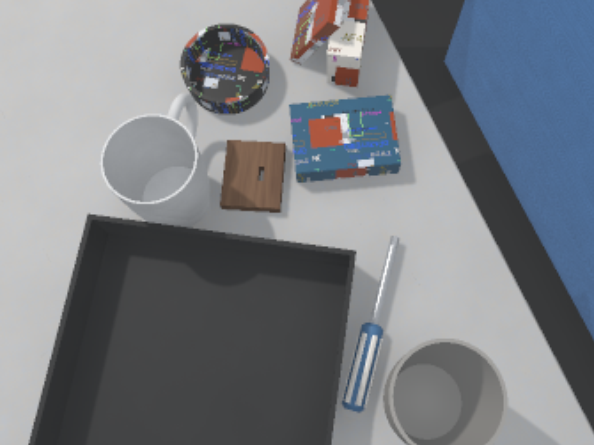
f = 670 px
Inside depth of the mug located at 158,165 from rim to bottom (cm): 10.0
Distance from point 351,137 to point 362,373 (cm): 21.2
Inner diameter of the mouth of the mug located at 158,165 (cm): 7.3
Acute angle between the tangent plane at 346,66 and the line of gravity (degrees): 0
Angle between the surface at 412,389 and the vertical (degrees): 90
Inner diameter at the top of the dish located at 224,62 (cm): 7.7
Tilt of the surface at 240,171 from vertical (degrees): 90
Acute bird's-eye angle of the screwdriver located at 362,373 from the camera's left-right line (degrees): 74
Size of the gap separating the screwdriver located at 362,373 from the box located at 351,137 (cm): 6.3
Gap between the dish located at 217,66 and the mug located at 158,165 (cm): 2.0
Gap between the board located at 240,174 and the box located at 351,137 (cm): 0.7
